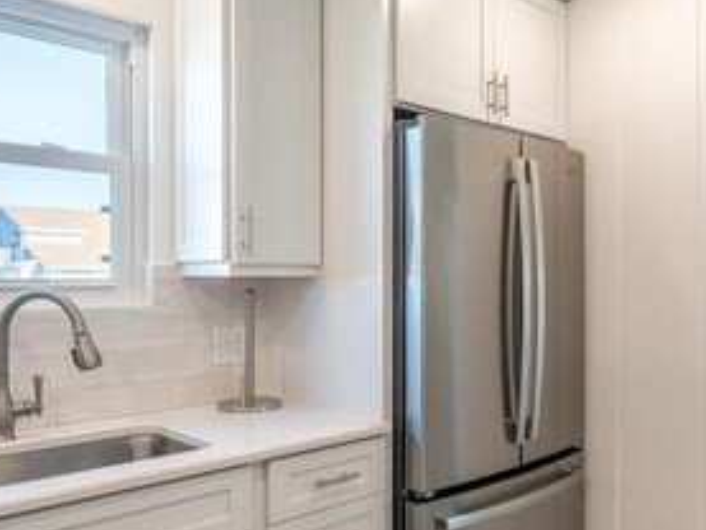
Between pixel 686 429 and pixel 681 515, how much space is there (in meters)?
0.31

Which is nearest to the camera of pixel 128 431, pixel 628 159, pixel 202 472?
pixel 202 472

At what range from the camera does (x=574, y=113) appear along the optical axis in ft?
9.13

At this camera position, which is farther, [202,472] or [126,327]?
[126,327]

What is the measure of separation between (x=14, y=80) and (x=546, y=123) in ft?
5.94

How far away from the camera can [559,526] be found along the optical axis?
8.10ft

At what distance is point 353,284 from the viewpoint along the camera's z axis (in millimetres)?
2316

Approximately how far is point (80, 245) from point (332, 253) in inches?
31.3

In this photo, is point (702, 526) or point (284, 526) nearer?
point (284, 526)

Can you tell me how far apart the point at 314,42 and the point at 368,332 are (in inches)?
39.5

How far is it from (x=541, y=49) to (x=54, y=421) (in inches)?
84.4

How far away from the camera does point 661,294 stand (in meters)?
2.45

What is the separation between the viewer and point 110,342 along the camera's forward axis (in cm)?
238

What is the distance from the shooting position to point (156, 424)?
2.26m

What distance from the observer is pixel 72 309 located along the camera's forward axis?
2.06m

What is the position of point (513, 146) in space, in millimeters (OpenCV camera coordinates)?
(555, -396, 2375)

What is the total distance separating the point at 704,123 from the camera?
7.73ft

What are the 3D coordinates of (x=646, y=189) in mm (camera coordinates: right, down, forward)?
(1092, -276, 2519)

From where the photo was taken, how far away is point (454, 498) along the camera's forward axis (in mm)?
2154

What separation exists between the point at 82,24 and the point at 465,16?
124 cm

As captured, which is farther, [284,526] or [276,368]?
[276,368]

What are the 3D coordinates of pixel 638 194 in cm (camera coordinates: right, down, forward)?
(107, -26, 254)

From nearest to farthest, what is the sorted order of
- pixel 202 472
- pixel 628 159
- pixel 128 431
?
pixel 202 472, pixel 128 431, pixel 628 159
